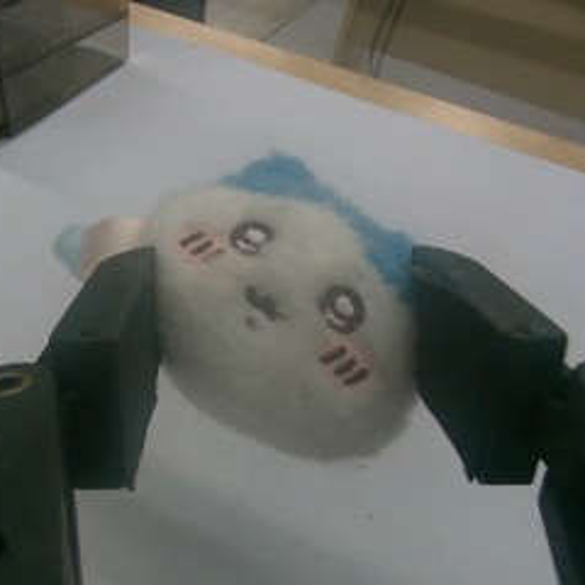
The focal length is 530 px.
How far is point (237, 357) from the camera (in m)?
0.091
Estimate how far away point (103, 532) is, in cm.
16.2
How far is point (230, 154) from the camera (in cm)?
32.4
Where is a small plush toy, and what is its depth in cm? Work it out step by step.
Position in the image: (283, 291)
Opposite edges: (152, 214), (414, 401)
Apparent size = sqrt((414 - 152)^2 + (401 - 214)^2) = 322 px
True size ≈ 6.0 cm
Distance from the camera = focal length * true size / apparent size = 530 * 6.0 / 322 = 9.9 cm
